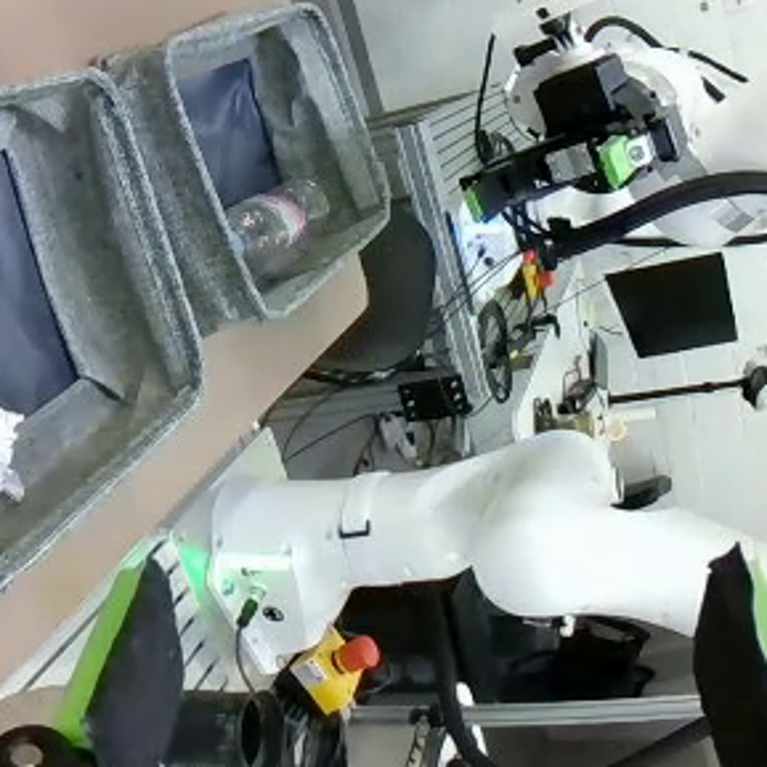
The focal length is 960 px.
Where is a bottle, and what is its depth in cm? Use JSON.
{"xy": [272, 224], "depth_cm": 79.0}
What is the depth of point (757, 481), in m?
3.63
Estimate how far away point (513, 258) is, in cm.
208.9
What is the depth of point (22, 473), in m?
0.54
